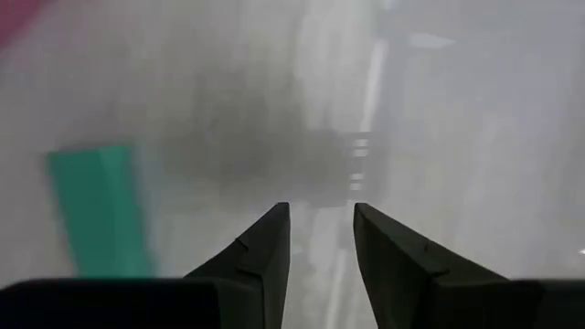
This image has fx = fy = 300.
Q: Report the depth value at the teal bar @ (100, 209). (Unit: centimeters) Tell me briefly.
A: The teal bar @ (100, 209) is at a depth of 11.1 cm.
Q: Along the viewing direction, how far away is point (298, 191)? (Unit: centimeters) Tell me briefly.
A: From where the picture was taken, point (298, 191) is about 13.4 cm away.
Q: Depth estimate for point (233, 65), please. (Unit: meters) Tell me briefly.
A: Seen from the camera, point (233, 65) lies at a depth of 0.121 m.
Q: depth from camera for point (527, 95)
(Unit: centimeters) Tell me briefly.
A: The distance between the lens and point (527, 95) is 13.6 cm.
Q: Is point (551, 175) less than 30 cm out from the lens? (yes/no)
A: Yes
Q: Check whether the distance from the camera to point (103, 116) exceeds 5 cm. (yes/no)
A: Yes
